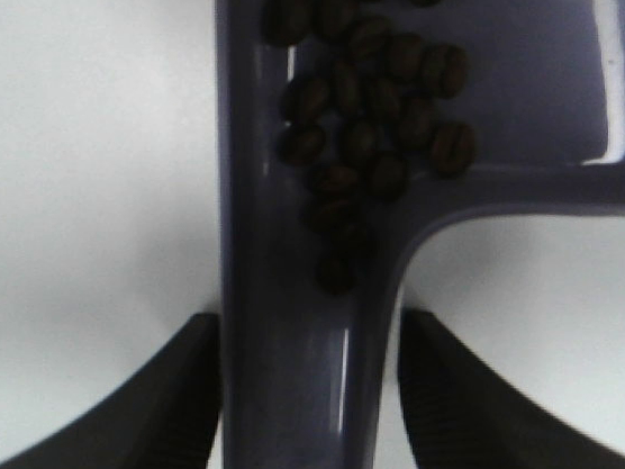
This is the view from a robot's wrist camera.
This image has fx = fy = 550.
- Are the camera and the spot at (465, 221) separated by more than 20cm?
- no
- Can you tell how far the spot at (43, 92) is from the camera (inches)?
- 4.4in.
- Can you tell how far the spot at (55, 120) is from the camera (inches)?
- Its depth is about 4.5in.
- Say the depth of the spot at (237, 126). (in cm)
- Close to 11.4cm.
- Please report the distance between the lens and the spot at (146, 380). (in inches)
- About 3.5in from the camera.
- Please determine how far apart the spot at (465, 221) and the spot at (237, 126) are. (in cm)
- I'd say 5.3cm.
